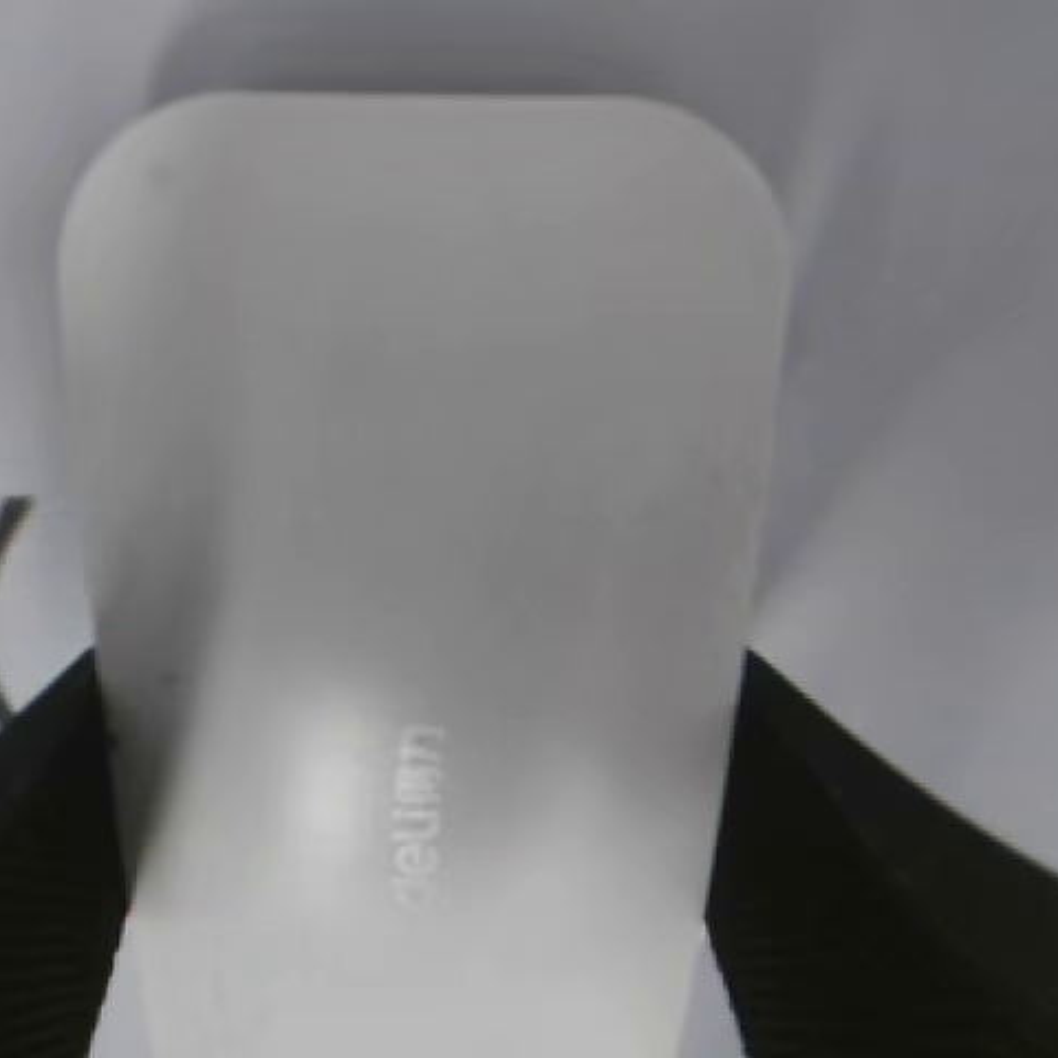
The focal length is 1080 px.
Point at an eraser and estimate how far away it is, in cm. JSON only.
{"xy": [419, 508], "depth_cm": 10.1}
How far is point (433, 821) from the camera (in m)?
0.111
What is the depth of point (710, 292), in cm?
9.8
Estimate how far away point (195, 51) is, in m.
0.114
